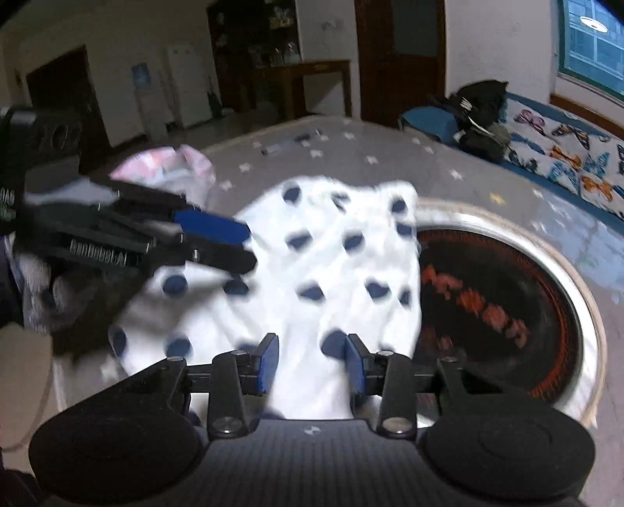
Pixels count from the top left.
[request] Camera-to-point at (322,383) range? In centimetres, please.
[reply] 16.1cm
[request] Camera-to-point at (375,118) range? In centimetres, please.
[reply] 255.0cm
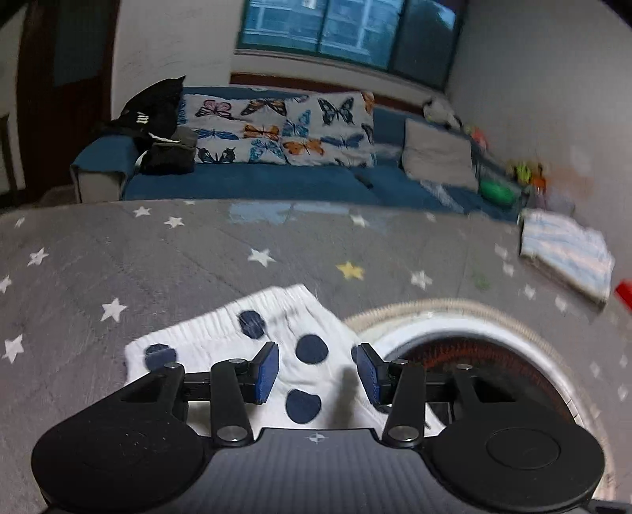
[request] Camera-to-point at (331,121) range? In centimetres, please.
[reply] 155.6cm
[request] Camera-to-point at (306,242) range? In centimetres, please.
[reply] 29.3cm
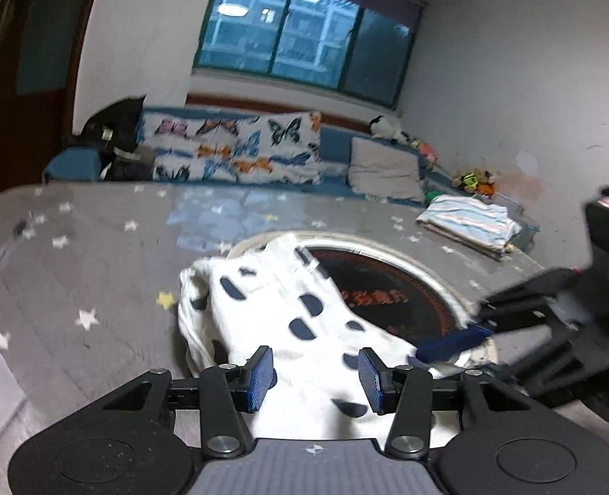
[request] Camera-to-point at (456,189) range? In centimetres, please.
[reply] 216.4cm
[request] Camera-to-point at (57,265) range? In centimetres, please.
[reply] 25.6cm
